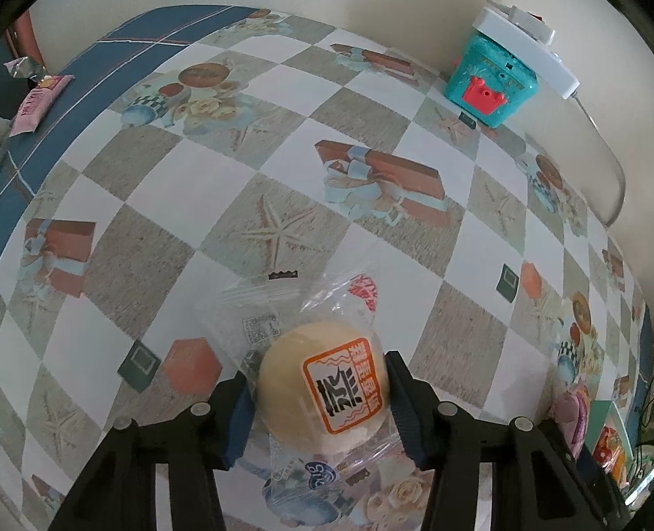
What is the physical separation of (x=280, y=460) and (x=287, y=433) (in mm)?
49

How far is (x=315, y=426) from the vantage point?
0.081m

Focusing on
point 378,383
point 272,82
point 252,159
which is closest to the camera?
point 378,383

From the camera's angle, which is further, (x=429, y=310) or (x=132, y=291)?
(x=429, y=310)

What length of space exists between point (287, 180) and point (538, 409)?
25.5 cm

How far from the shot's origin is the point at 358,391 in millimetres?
86

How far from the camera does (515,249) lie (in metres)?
0.183

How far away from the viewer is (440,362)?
144 mm

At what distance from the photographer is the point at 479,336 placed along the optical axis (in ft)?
0.504

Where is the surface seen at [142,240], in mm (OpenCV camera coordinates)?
(-107, -17, 133)

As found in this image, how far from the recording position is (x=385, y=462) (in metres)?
0.120

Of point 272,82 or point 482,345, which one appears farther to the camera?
point 272,82

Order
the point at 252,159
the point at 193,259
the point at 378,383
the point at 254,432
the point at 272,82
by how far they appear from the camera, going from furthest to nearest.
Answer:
the point at 272,82, the point at 252,159, the point at 193,259, the point at 254,432, the point at 378,383

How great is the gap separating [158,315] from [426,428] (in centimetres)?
13.4

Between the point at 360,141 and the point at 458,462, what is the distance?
194 mm

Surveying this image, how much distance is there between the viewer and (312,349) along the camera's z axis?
0.087 metres

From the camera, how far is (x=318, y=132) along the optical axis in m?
0.179

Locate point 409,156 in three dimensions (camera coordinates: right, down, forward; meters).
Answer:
(0.062, -0.083, 0.188)

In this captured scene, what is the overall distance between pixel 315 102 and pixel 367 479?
0.262 metres

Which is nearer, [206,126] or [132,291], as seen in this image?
[132,291]

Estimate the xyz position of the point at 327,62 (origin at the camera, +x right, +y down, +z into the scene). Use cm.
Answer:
(0.1, -20.2, 21.5)

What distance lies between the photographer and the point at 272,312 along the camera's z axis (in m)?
0.101

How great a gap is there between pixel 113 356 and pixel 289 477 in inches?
4.59
